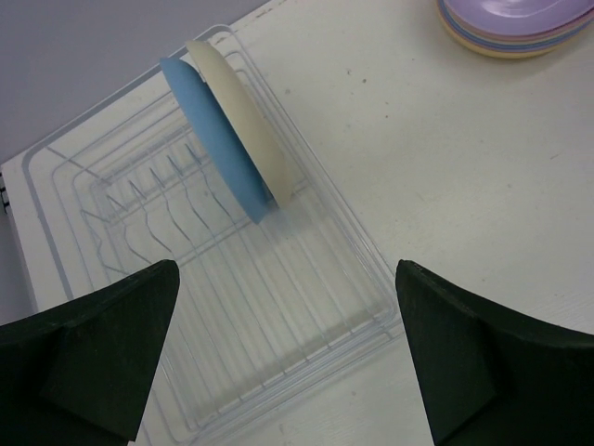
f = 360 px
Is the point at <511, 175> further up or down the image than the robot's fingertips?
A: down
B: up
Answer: B
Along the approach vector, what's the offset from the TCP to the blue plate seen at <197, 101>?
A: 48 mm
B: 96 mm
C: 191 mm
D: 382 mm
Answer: C
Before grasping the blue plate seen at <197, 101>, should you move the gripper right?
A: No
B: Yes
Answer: A
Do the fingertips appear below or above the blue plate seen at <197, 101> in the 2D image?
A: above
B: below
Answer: B
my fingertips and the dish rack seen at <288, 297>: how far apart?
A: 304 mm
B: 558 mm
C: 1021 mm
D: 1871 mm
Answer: A
